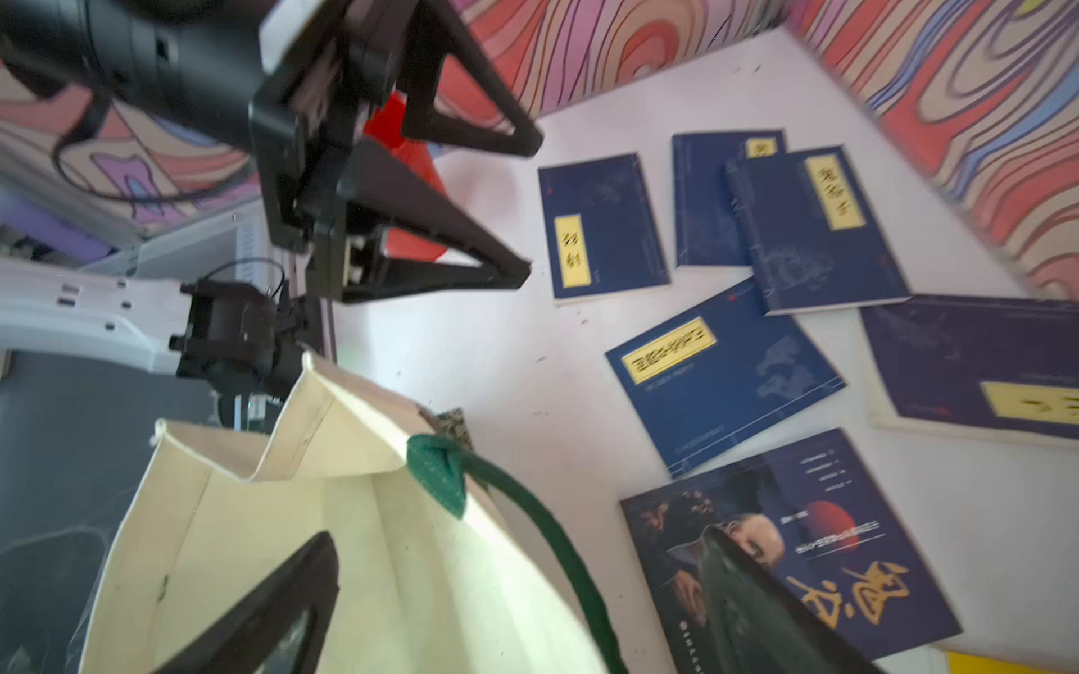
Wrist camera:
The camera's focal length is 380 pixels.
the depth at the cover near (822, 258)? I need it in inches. 16.1 in
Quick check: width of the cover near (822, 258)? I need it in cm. 14.8 cm
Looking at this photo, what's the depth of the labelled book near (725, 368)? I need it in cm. 39.4 cm
